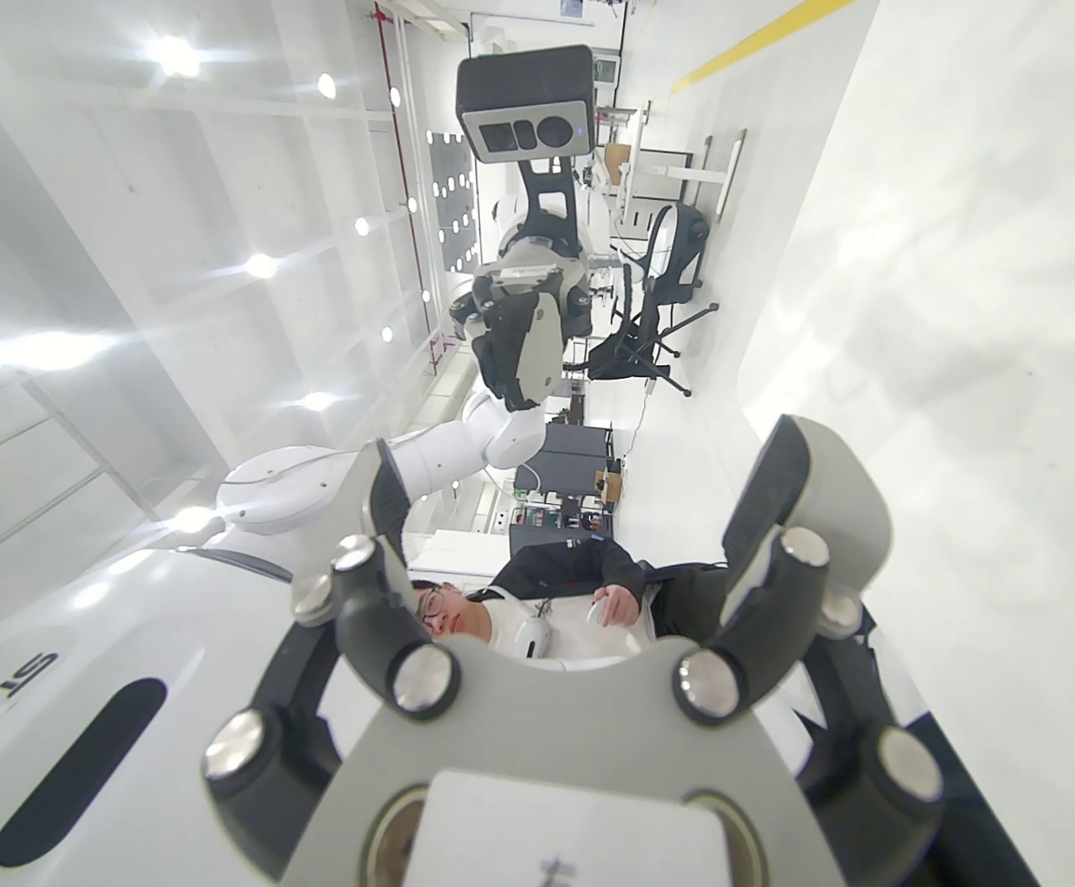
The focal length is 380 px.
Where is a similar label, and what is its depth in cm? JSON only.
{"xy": [572, 832], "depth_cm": 4.6}
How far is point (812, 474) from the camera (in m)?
0.08
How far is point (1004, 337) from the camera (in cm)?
21.1
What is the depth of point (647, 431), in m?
3.95
